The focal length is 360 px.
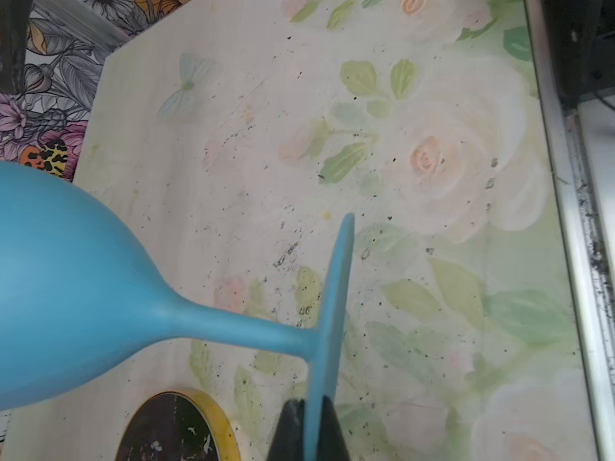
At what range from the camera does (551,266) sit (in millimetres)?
226

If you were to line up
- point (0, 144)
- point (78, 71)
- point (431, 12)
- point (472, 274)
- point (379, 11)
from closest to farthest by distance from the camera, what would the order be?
point (472, 274) → point (431, 12) → point (379, 11) → point (0, 144) → point (78, 71)

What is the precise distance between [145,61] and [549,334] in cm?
66.8

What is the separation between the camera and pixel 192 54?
1.746ft

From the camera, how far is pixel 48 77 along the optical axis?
0.670m

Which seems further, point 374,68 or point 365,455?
point 374,68

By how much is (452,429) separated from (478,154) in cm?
17.7

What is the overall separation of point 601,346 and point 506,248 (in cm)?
7.0

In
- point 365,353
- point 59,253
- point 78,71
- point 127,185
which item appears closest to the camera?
point 59,253

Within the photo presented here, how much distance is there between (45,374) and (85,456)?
0.432 meters

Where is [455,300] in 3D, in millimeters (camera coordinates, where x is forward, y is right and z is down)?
(251, 102, 45)

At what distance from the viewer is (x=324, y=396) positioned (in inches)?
3.56

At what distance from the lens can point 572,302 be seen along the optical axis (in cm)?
21.8

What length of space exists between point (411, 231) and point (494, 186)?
0.212ft

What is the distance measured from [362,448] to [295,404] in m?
0.198

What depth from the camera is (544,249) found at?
231mm

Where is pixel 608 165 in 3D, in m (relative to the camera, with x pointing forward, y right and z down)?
(0.224, 0.188, -0.038)

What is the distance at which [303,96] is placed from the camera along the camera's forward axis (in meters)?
0.382

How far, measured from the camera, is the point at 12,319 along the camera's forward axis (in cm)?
9.4

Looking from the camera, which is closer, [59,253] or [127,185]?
[59,253]

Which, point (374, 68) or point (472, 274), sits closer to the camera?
point (472, 274)

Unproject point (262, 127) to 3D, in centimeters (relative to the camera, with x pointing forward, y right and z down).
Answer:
(40.6, -5.0, -11.0)

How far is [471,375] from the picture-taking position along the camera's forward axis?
0.774 ft
